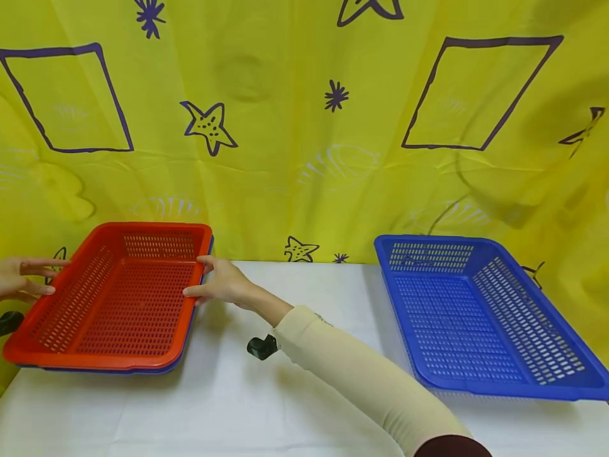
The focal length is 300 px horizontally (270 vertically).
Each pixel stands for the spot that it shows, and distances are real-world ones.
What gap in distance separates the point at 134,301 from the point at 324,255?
0.44 meters

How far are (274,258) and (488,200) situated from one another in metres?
0.46

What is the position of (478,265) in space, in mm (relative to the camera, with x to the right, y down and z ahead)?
(375, 89, 720)

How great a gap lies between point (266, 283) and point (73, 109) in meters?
0.53

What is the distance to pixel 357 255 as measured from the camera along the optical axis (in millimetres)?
747

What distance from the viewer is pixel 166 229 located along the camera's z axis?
638mm

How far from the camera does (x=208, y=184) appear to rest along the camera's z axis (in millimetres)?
566

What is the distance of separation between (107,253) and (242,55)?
0.53 meters

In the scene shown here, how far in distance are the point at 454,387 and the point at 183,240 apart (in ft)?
1.85

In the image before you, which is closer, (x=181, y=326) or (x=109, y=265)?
(x=181, y=326)

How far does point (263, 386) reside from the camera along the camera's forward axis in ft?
1.66

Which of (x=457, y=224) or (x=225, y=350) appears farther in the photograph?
(x=457, y=224)

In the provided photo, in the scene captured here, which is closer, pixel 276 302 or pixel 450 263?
pixel 276 302

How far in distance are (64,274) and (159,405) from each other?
1.003ft

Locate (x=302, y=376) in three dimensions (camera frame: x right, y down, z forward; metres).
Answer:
(-0.004, 0.287, 0.527)

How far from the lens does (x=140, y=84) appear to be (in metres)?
0.43

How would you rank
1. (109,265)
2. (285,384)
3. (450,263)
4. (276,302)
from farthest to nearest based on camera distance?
(450,263), (109,265), (285,384), (276,302)

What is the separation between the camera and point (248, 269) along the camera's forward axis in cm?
73.2

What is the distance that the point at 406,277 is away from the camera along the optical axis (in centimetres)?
72.5

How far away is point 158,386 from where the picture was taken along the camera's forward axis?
0.48 metres

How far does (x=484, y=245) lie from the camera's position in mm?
697

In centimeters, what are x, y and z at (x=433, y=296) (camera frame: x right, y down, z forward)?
(27.2, 16.2, 69.1)

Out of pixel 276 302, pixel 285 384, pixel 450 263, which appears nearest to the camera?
pixel 276 302
